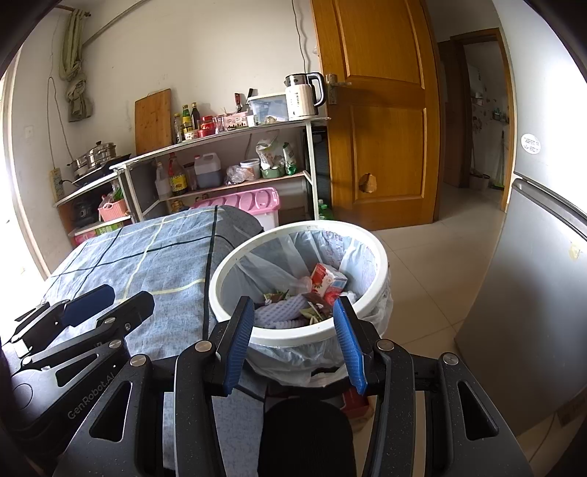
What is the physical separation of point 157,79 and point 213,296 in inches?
65.90

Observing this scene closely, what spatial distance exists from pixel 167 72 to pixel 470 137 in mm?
3125

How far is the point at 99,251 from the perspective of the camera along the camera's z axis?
462 millimetres

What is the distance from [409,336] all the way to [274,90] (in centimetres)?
154.8

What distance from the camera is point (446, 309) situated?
0.79m

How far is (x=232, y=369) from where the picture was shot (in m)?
0.07

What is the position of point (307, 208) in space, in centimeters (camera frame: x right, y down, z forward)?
(10.9, -27.8, 160.5)

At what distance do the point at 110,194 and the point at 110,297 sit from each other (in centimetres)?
134.5

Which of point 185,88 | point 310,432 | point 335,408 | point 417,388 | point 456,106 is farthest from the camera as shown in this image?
point 456,106

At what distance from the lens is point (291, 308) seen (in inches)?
13.30

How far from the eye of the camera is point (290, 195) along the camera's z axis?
5.036ft

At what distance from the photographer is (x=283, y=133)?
1331mm

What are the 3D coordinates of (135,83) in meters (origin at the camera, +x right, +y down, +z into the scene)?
(-1.133, -1.186, 1.006)

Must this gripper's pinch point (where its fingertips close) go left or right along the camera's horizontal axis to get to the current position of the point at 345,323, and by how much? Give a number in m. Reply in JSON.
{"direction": "right", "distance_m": 0.023}

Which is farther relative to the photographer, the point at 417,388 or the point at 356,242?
the point at 356,242

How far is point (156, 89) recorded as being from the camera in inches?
42.05

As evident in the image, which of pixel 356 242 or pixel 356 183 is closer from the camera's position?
pixel 356 242

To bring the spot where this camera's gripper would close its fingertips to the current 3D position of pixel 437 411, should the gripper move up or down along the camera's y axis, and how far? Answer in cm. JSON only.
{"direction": "down", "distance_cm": 1.8}

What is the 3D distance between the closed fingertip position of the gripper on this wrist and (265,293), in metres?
0.27

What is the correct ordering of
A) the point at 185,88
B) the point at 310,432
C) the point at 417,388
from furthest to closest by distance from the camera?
1. the point at 185,88
2. the point at 310,432
3. the point at 417,388

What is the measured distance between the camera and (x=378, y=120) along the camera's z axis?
1069 millimetres

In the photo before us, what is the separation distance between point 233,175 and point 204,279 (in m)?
1.12

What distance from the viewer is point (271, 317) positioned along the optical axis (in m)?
0.31

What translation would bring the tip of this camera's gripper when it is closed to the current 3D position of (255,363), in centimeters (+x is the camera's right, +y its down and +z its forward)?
(-4.3, 10.0, 10.8)

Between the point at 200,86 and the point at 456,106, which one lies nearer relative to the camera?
the point at 200,86

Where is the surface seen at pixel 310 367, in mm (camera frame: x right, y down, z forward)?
(21, 138, 232)

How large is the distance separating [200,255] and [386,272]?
0.30m
